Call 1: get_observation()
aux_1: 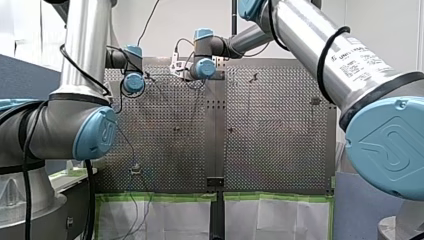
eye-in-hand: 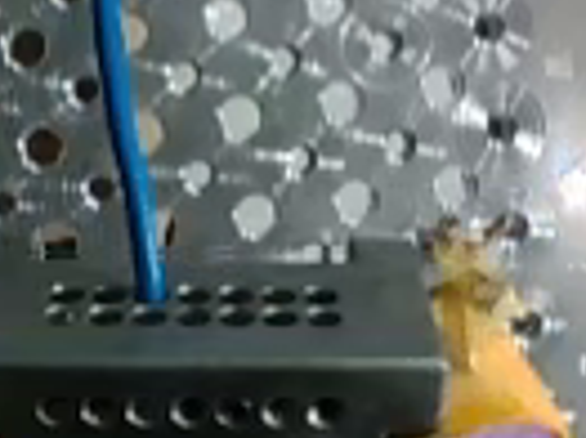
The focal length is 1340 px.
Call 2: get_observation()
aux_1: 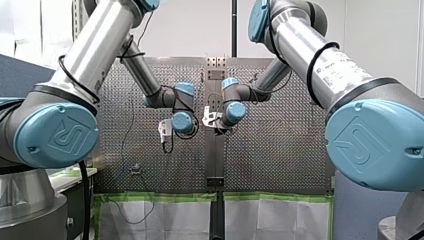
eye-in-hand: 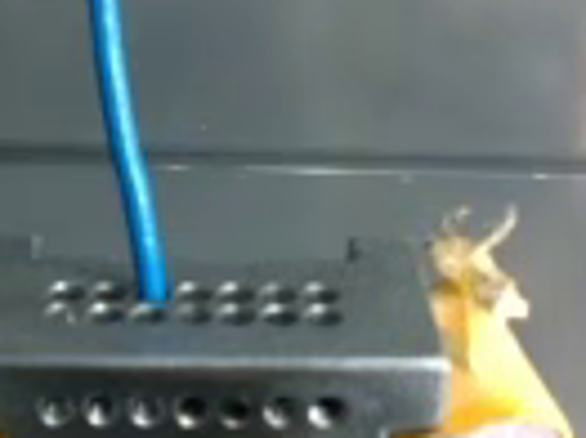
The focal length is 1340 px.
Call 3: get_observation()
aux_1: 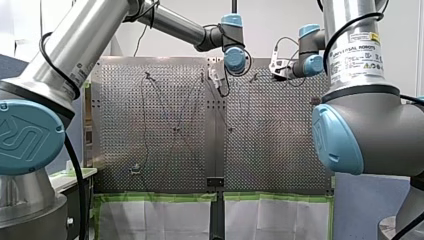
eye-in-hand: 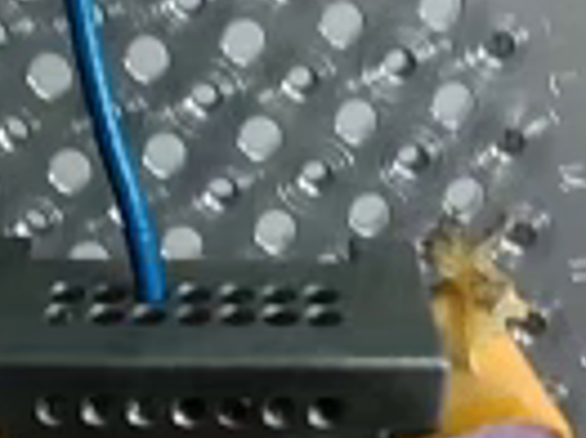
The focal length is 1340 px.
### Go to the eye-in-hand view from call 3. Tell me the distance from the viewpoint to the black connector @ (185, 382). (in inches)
4.3 inches

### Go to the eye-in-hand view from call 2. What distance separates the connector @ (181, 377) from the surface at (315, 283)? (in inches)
0.7 inches

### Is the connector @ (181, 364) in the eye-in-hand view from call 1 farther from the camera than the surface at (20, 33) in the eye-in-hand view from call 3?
no

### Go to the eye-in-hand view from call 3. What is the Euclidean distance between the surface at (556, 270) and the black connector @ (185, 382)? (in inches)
8.6 inches

